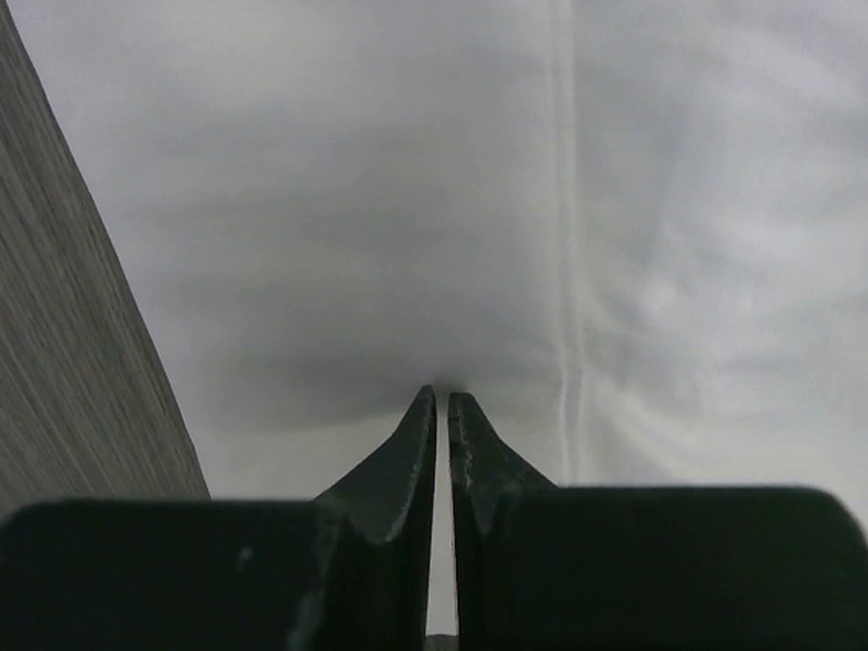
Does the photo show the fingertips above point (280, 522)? yes
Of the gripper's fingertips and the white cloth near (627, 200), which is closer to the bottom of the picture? the gripper's fingertips
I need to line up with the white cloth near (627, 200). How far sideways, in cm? 3.6 cm right
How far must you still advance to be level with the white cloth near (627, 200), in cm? 1.1 cm
